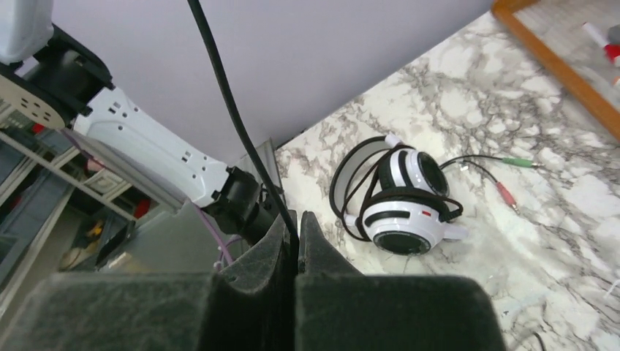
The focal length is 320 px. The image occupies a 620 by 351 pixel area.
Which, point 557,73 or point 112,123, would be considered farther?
point 557,73

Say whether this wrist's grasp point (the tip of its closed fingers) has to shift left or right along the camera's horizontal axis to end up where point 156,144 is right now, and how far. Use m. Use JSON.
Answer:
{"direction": "left", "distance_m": 0.201}

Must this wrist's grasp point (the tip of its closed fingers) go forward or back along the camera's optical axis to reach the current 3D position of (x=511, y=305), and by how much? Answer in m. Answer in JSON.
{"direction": "forward", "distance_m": 0.172}

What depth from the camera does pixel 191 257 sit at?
2.174 ft

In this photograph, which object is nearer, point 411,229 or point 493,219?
point 411,229

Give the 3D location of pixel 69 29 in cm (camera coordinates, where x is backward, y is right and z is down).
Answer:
(-56.4, -43.7, -26.6)

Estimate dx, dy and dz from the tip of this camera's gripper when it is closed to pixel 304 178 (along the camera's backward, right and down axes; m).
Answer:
(-0.481, -0.009, -0.016)

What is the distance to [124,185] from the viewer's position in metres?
2.311

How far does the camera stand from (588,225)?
0.329m

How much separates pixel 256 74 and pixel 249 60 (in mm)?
35

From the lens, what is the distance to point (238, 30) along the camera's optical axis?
0.626 meters

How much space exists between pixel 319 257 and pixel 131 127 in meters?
0.400

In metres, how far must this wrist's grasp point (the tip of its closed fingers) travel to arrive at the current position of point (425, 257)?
0.305

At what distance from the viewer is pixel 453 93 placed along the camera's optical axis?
559 millimetres

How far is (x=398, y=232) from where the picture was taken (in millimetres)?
353

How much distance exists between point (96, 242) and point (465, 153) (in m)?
2.821

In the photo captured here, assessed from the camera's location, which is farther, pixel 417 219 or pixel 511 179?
pixel 511 179

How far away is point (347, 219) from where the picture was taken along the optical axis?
0.439 metres

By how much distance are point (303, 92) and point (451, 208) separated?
443mm

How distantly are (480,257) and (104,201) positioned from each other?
8.723 feet

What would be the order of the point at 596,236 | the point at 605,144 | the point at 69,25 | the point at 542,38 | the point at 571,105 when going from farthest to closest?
the point at 69,25 > the point at 542,38 > the point at 571,105 > the point at 605,144 > the point at 596,236

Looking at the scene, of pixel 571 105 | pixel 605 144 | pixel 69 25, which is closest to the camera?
pixel 605 144

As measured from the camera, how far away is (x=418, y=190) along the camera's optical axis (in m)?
0.357

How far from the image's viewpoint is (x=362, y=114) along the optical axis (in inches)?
26.10

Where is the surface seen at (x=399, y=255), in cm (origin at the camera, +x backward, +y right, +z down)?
(-42.1, 11.7, 10.4)

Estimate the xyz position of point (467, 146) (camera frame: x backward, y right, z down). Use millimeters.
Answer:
(-472, 233, -46)

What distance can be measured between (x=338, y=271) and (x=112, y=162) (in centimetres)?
73.8
